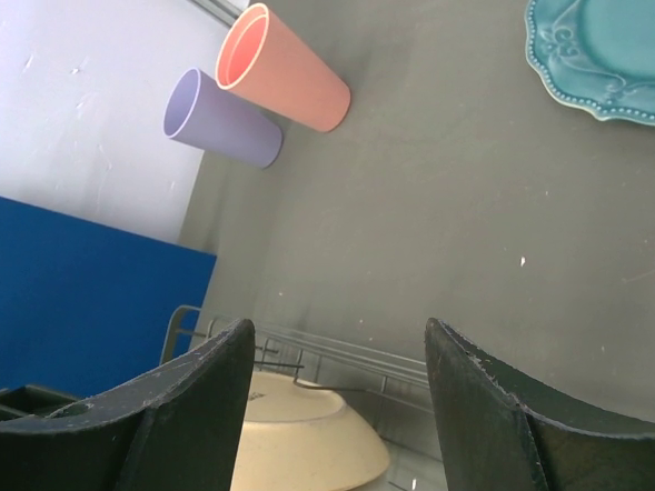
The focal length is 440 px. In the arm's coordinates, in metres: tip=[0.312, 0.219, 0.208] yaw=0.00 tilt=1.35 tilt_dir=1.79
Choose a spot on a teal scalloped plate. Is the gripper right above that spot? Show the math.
Teal scalloped plate: pixel (625, 60)
Where the gripper would land: (545, 384)
Error right in the image: about 0.091 m
Error up in the image: about 0.199 m
Image right, in the arm's axes = (cos(yaw), sin(yaw)) = (cos(0.00), sin(0.00)) = (1.000, 0.000)
Image up, in the arm's axes = (-sin(yaw), cos(yaw)) = (0.000, 1.000)
Move = error right * image right + error up * image up = 0.091 * (1.000, 0.000) + 0.199 * (0.000, 1.000) = (0.091, 0.199) m
New position = tip + move = (0.312, 0.219) + (0.091, 0.199) = (0.403, 0.418) m
Distance to move = sqrt(0.091^2 + 0.199^2) = 0.219 m
Lined up (within 0.02 m)? 0.219 >= 0.02, so no
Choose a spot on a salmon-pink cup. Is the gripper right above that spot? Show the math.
Salmon-pink cup: pixel (267, 66)
Where the gripper would land: (545, 384)
Error right in the image: about -0.160 m
Error up in the image: about 0.289 m
Image right, in the arm's axes = (cos(yaw), sin(yaw)) = (cos(0.00), sin(0.00)) = (1.000, 0.000)
Image up, in the arm's axes = (-sin(yaw), cos(yaw)) = (0.000, 1.000)
Move = error right * image right + error up * image up = -0.160 * (1.000, 0.000) + 0.289 * (0.000, 1.000) = (-0.160, 0.289) m
New position = tip + move = (0.312, 0.219) + (-0.160, 0.289) = (0.152, 0.508) m
Distance to move = sqrt((-0.160)^2 + 0.289^2) = 0.330 m
Lined up (within 0.02 m)? 0.330 >= 0.02, so no
